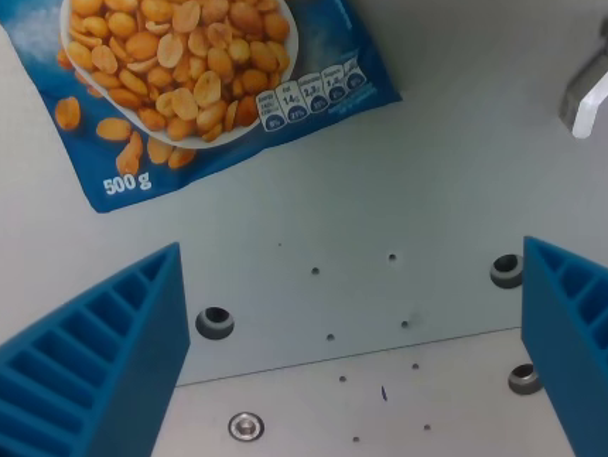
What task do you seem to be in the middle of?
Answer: You may be getting ready to pick up the bag of nuts, though the photo alone doesn't confirm it.
Give me the range from the camera to the spot at column 47, row 167. (in cm)
Answer: 45.5 cm
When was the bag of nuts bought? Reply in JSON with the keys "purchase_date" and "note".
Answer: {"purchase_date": null, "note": "The photo can't show when the bag was bought."}
Which sits in front relative to the camera, the spot at column 390, row 392 or the spot at column 125, row 194?
Answer: The spot at column 125, row 194
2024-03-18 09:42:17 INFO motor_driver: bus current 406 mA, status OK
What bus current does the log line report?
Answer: 406 mA
Could you estimate how far the spot at column 112, row 215 is from the camera? (in cm)
Answer: 46.8 cm
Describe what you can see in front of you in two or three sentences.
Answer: A blue bag printed with a bowl of nuts lies on a pale grey and white surface that has several small holes and some larger round fittings. Two blue ribbed gripper fingers reach in from the lower left and right. Part of a shiny metal object shows at the right edge.
